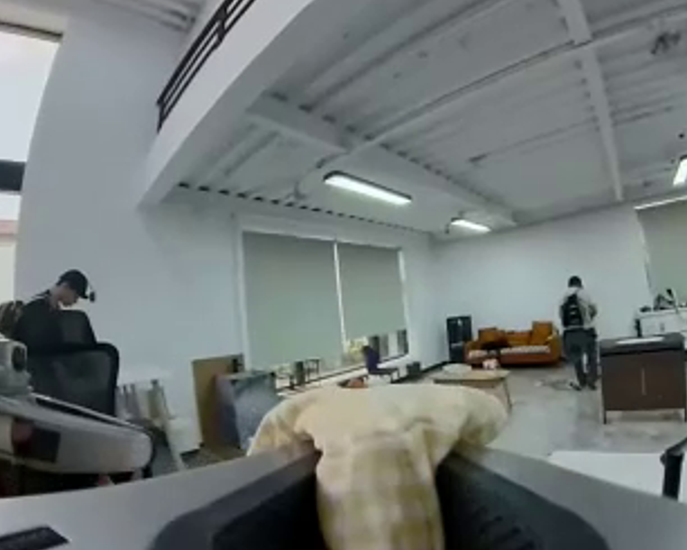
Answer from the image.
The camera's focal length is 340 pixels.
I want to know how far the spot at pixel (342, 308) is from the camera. 519.0cm
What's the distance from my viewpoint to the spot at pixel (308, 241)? 489.3cm
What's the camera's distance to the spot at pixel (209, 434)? 334.2cm
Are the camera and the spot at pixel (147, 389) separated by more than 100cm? yes
